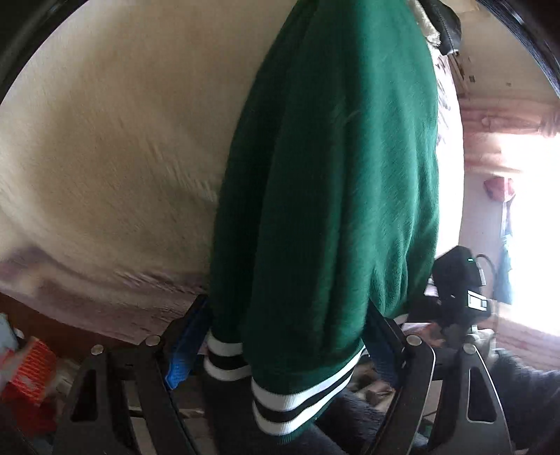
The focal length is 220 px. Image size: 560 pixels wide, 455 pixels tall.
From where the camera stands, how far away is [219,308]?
11.5cm

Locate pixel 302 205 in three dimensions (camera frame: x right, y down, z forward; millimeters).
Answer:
(8, -12, 85)

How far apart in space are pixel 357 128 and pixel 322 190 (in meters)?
0.033

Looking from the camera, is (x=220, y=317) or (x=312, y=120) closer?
(x=312, y=120)

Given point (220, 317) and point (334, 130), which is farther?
point (220, 317)

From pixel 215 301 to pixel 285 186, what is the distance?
7.6cm

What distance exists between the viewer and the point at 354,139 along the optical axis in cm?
8.2

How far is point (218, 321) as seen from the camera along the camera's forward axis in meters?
0.115

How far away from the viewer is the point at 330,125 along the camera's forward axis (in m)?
0.080

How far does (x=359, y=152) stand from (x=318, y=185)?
0.024 m

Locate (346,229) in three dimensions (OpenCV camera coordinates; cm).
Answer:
(2.6, -0.2, 8.6)

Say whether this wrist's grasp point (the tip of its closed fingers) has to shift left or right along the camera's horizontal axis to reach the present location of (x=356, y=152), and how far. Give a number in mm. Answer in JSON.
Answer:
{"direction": "right", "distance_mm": 31}

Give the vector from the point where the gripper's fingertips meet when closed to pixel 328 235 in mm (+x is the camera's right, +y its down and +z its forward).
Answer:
(18, -35, -46)

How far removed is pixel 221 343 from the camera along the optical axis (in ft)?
0.374

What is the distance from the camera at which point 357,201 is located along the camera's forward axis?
8.5cm

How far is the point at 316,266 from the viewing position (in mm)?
85

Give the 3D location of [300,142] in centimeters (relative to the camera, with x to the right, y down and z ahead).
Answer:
(0.7, -3.9, 8.4)

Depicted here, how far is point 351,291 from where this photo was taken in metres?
0.089

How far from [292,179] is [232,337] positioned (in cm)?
9.3

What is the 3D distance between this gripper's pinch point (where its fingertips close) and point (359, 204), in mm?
73

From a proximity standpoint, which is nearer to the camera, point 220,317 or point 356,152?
point 356,152

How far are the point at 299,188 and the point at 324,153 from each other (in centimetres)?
1.8

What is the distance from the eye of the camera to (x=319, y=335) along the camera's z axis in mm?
90

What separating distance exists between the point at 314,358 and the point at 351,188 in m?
0.079
